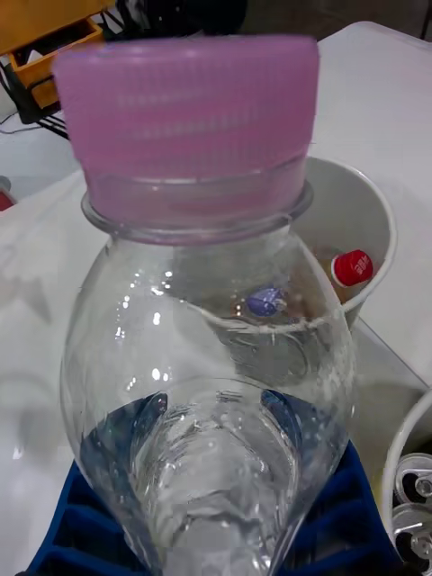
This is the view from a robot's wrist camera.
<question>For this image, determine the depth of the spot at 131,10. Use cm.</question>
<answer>116.0 cm.</answer>
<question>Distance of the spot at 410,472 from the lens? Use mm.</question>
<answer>303 mm.</answer>
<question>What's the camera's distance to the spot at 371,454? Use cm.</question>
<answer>40.8 cm.</answer>
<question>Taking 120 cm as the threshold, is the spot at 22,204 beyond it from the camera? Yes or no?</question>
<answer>No.</answer>
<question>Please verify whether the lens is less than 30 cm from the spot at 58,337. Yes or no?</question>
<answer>No.</answer>
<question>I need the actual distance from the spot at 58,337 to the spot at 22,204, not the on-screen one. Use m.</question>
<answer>0.388 m.</answer>
